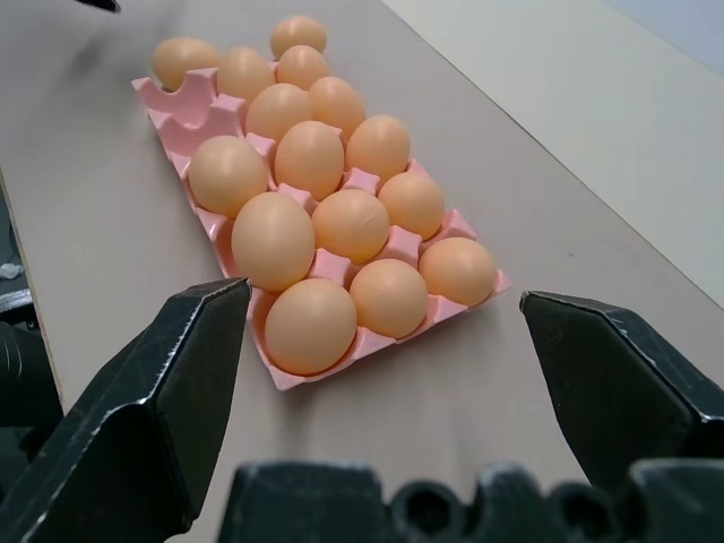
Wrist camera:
Now find how far pixel x=468, y=244 is from pixel x=37, y=251.
Options: 22.7 cm | 13.7 cm
=> 22.7 cm
So how far away from us is pixel x=37, y=251 in this picture?
Options: 35.7 cm | 23.4 cm | 54.4 cm | 15.3 cm
=> 23.4 cm
What's the depth to pixel x=414, y=242?
Options: 14.3 cm | 24.1 cm
=> 24.1 cm
distance from camera to pixel x=120, y=135?
Options: 51.4 cm | 29.8 cm
=> 29.8 cm
camera to pixel x=285, y=256 distance pls
Options: 39.8 cm | 20.0 cm
=> 20.0 cm
Can you tell if pixel x=387, y=281 is more than 13 cm away from the camera?
Options: Yes | No
=> Yes
How far away from the viewer does pixel x=257, y=264 sit?
Options: 12.1 cm | 20.0 cm
=> 20.0 cm
i need the depth for pixel x=468, y=244
Options: 23.1 cm | 44.9 cm | 87.4 cm | 170.2 cm
=> 23.1 cm
